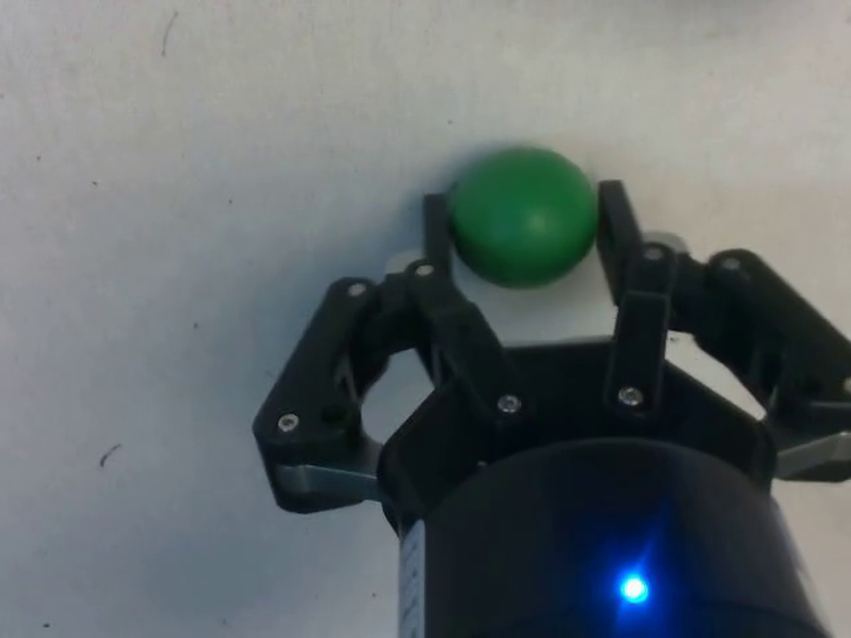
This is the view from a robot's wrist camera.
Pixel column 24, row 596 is 0.0 cm above the tabletop.
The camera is 22.9 cm above the tabletop.
